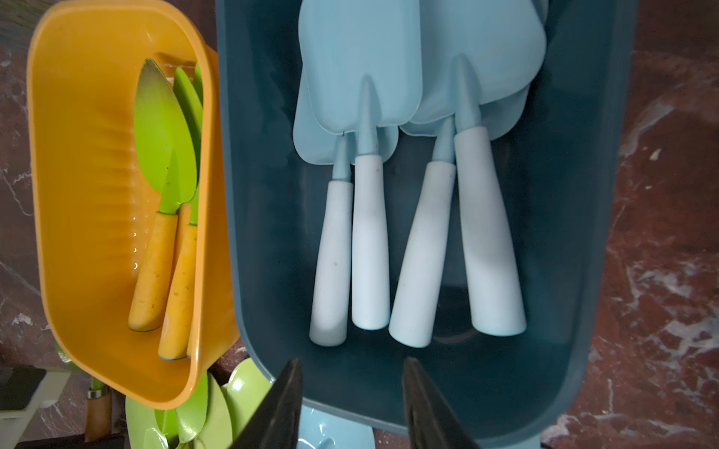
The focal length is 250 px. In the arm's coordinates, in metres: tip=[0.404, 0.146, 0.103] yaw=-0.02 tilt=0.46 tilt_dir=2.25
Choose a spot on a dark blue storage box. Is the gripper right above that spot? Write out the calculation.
Dark blue storage box: at (507, 382)
Where the gripper would land: (385, 301)
Error right in the image ≈ 0.065 m
Error up in the image ≈ -0.025 m
Image right, in the arm's axes = (cos(yaw), sin(yaw)) = (cos(-0.02), sin(-0.02)) = (1.000, -0.020)
Image up, in the arm's axes = (-sin(yaw), cos(yaw)) = (0.020, 1.000)
Move = error right · image right + error up · image up = 0.065 · (1.000, -0.020) + (-0.025) · (0.020, 1.000) = (0.065, -0.026) m
Target = tip + move = (0.404, 0.146) + (0.065, -0.026) = (0.469, 0.120) m
Length of the move = √(0.065² + (-0.026)²) = 0.070 m
Lined up (within 0.02 m)? 0.070 ≥ 0.02, so no
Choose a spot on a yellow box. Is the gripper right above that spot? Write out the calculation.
Yellow box: at (96, 39)
Where the gripper would land: (385, 301)
Error right in the image ≈ -0.216 m
Error up in the image ≈ 0.167 m
Image right, in the arm's axes = (cos(yaw), sin(yaw)) = (cos(-0.02), sin(-0.02)) = (1.000, -0.020)
Image up, in the arm's axes = (-sin(yaw), cos(yaw)) = (0.020, 1.000)
Move = error right · image right + error up · image up = -0.216 · (1.000, -0.020) + 0.167 · (0.020, 1.000) = (-0.213, 0.171) m
Target = tip + move = (0.404, 0.146) + (-0.213, 0.171) = (0.191, 0.317) m
Length of the move = √((-0.213)² + 0.171²) = 0.273 m
Lined up (within 0.02 m)? 0.273 ≥ 0.02, so no
